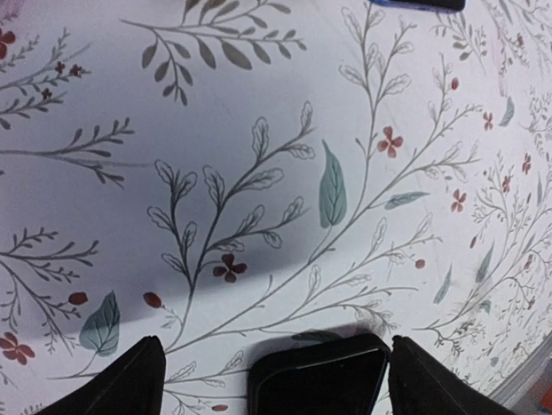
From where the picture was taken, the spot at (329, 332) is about 5.4 inches away.
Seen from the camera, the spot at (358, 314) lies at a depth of 5.6 inches.
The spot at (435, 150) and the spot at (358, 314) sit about 3.6 inches from each other.
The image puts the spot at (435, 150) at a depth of 5.3 inches.
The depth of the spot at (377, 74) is 4.6 inches.
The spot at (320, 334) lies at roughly 5.4 inches from the camera.
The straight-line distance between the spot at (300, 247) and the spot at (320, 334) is 1.9 inches.
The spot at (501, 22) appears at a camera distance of 5.5 inches.
